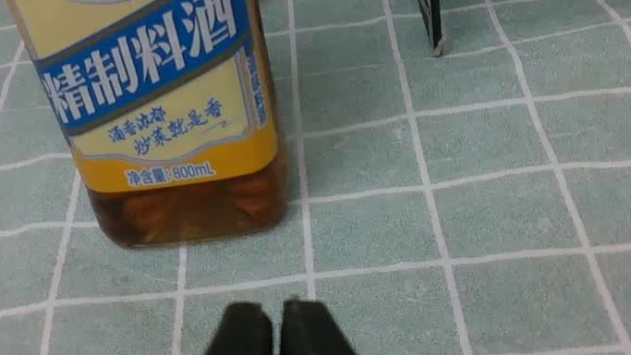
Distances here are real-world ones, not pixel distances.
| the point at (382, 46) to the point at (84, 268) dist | 17.6 centimetres. |
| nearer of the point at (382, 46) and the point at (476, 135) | The point at (476, 135). |
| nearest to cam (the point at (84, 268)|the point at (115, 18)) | The point at (115, 18). |
